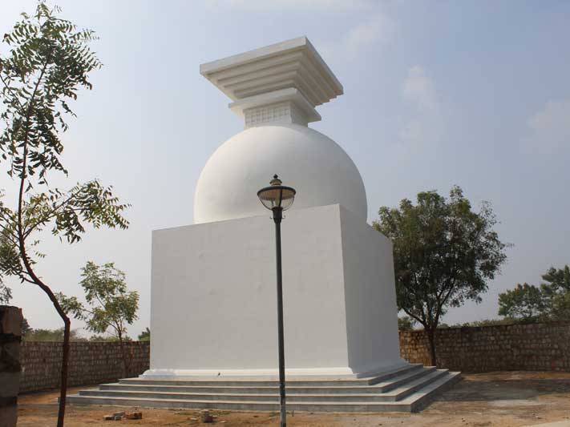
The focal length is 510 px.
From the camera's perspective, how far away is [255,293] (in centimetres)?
1018

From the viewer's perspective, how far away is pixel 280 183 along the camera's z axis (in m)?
6.34

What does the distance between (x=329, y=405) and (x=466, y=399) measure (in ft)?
9.69

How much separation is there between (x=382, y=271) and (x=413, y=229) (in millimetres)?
6088

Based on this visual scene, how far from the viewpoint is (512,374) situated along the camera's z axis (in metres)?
15.1

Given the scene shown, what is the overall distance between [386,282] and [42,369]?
9586 mm

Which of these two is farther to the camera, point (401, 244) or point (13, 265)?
point (401, 244)

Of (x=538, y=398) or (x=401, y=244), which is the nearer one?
(x=538, y=398)

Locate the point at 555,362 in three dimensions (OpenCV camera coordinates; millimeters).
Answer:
(8393, 4618, 15687)

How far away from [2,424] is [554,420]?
6.72m

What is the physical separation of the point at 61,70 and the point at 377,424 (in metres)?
5.98

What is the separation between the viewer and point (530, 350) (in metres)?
16.4

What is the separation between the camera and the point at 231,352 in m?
10.1

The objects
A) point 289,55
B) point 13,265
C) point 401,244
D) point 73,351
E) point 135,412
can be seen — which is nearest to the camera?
point 13,265

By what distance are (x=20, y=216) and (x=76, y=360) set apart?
35.9ft

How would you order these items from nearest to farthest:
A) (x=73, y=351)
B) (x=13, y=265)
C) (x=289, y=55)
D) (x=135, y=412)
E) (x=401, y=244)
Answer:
(x=13, y=265) → (x=135, y=412) → (x=289, y=55) → (x=73, y=351) → (x=401, y=244)

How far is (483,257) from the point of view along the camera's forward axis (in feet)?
58.0

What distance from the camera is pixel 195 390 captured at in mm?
9405

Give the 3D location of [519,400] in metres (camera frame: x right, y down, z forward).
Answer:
(4.13, 3.29, 8.92)

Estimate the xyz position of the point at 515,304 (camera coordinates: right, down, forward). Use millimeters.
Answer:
(17689, 7001, 38785)

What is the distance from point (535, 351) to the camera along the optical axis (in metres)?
16.2

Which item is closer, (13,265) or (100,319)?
(13,265)

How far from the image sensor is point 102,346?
1592 centimetres
